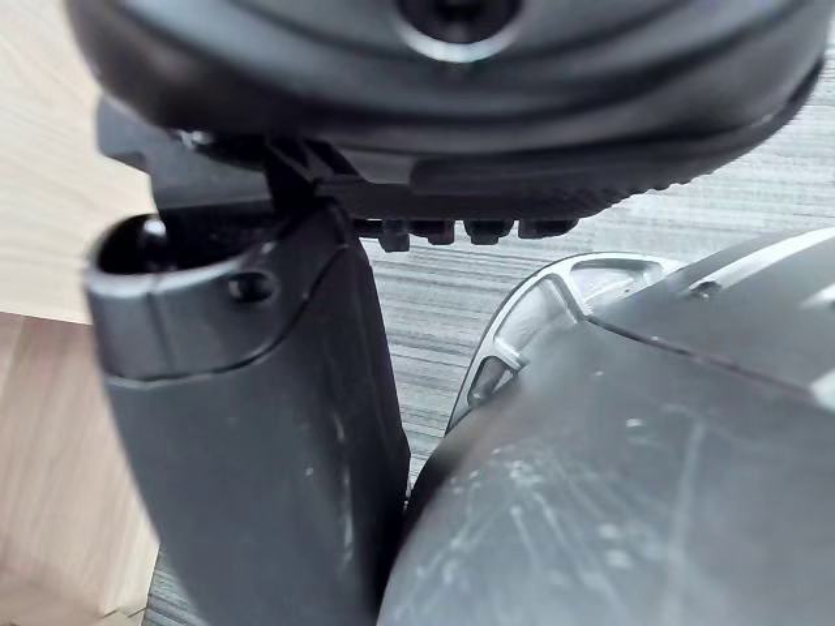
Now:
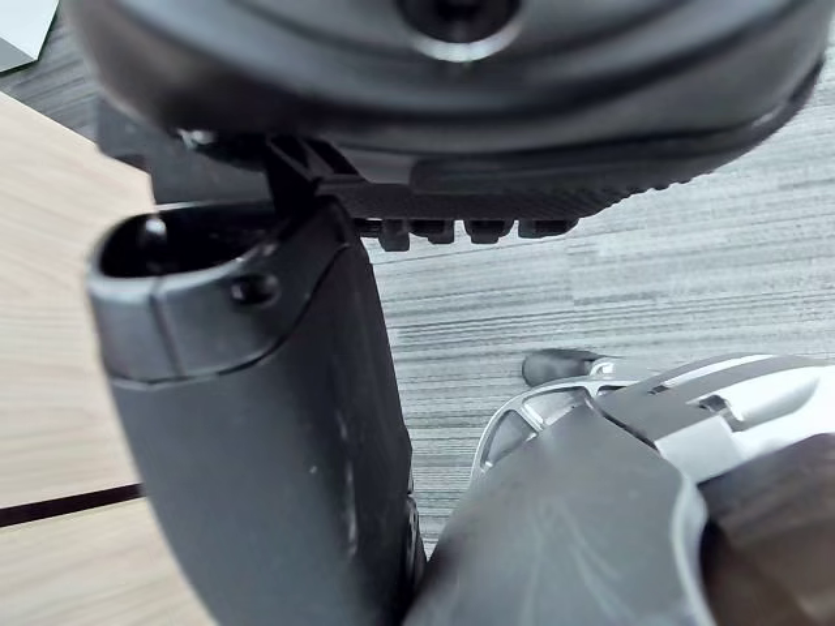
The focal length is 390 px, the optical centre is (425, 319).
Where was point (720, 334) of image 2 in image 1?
hidden
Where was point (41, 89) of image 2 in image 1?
out of view
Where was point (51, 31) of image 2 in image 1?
out of view
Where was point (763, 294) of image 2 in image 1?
hidden
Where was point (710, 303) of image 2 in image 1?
hidden
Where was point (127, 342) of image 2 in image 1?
on the gripper
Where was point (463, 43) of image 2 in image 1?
moved
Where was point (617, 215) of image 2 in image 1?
hidden
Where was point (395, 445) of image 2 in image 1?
on the gripper
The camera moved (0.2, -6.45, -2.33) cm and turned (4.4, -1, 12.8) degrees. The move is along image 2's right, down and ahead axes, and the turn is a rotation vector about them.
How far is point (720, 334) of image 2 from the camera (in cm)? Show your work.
In image 1: hidden, so can't triangulate
Depth ≈ 46.8 cm
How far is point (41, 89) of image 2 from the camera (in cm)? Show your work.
In image 1: out of view, so can't triangulate
Depth ≈ 94.1 cm
